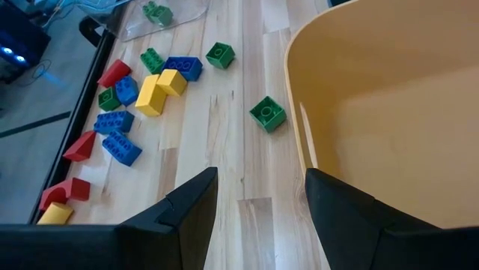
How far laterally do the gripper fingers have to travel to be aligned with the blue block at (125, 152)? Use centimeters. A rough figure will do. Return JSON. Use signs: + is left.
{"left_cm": 18}

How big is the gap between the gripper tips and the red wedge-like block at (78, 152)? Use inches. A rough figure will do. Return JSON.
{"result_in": 16}

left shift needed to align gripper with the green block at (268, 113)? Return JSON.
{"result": false}

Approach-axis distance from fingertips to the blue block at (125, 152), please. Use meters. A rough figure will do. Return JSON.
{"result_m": 0.23}

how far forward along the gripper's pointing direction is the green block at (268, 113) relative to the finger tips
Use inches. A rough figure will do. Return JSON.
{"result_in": 8}

